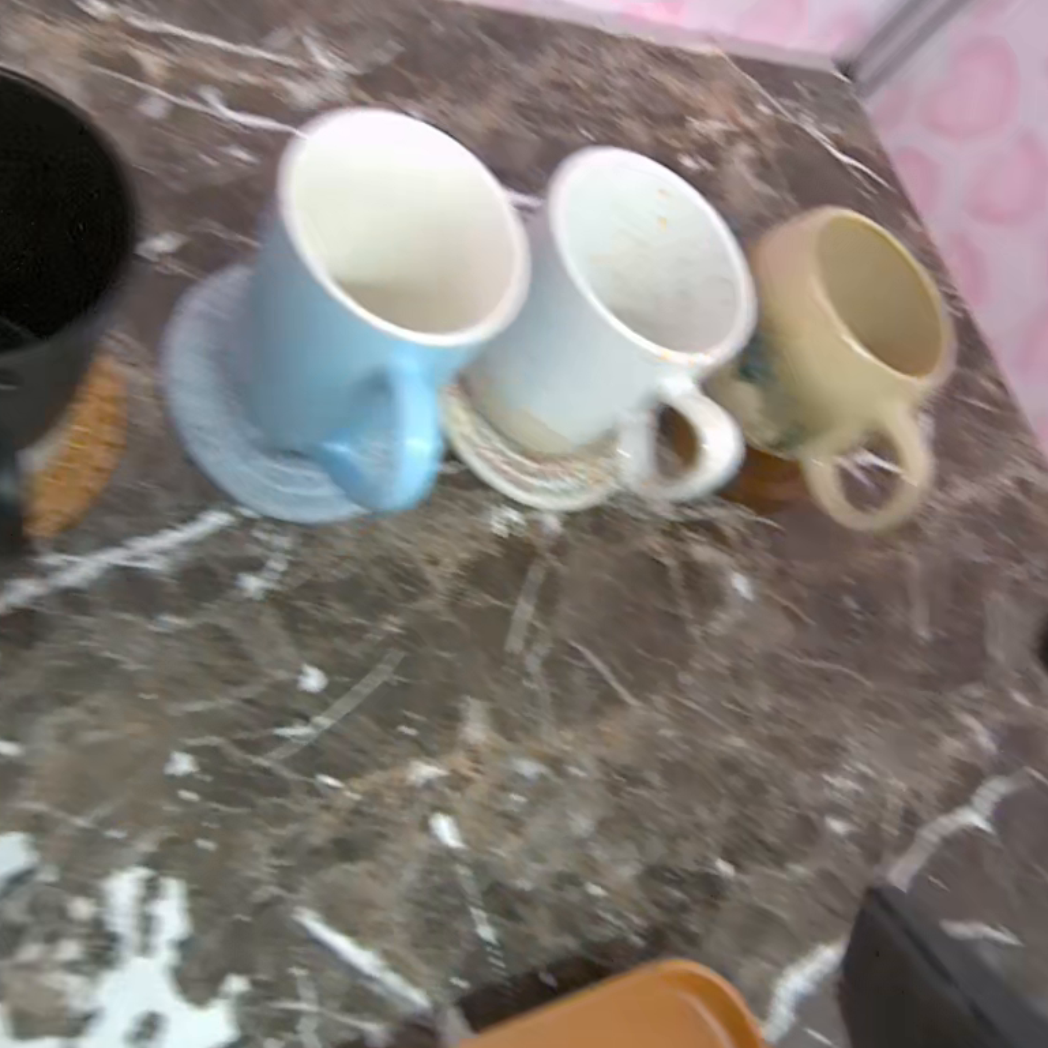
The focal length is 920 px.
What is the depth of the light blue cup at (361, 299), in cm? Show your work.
Real size ≈ 7.1 cm
Edges: (260, 249), (473, 354)
Size in pixels = √((473 - 260)² + (354 - 249)²) = 237 px
Depth = focal length · real size / size in pixels = 920 · 7.1 / 237 = 27.6 cm
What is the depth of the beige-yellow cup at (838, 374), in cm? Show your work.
Real size ≈ 11.8 cm
Edges: (806, 483), (882, 228)
Size in pixels = √((882 - 806)² + (483 - 228)²) = 266 px
Depth = focal length · real size / size in pixels = 920 · 11.8 / 266 = 40.8 cm
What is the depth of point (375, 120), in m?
0.307
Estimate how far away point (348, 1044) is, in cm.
28.2
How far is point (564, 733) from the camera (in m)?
0.358
